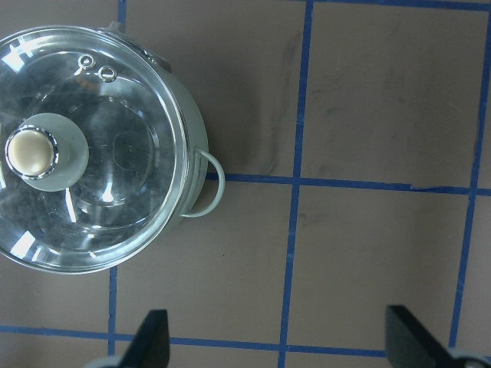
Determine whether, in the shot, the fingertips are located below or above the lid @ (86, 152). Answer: Below.
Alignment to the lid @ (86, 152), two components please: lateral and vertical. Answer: Left by 155 mm and up by 72 mm.
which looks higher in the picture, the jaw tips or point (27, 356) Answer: The jaw tips.
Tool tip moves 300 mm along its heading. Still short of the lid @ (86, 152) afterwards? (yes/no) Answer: No.
